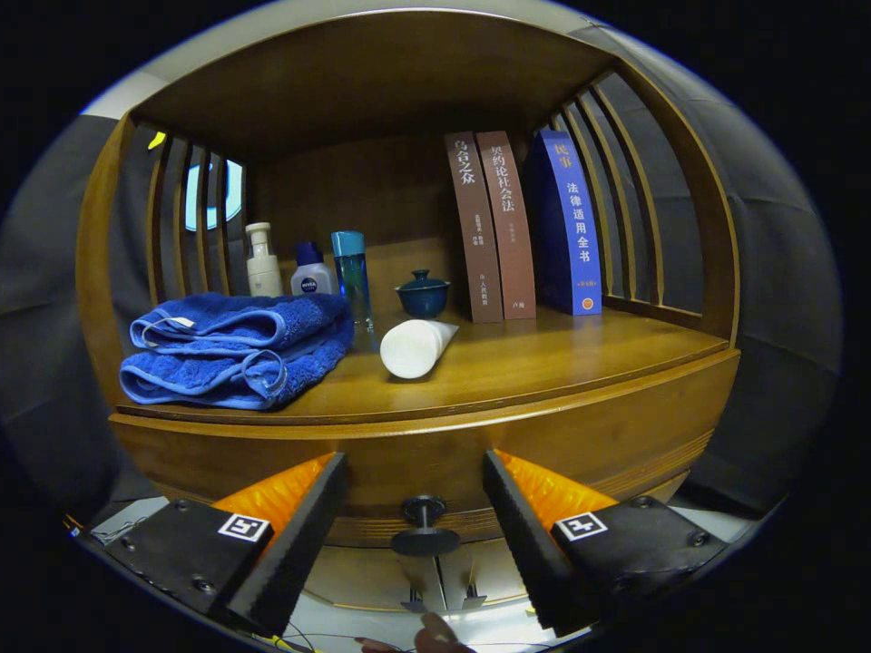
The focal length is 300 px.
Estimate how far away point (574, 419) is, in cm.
13.2
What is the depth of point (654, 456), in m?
0.138
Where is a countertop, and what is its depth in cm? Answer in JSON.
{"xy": [555, 357], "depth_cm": 19.1}
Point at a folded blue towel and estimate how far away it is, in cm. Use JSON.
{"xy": [238, 349], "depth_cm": 18.1}
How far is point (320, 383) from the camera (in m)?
0.207
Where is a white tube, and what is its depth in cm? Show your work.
Position in the image: (415, 346)
Opposite edges: (391, 329), (438, 359)
Apparent span = √((438 - 391)² + (359 - 329)²) = 56 px
Real span ≈ 3.7 cm
Depth = focal length · real span / apparent span = 300 · 3.7 / 56 = 19.8 cm
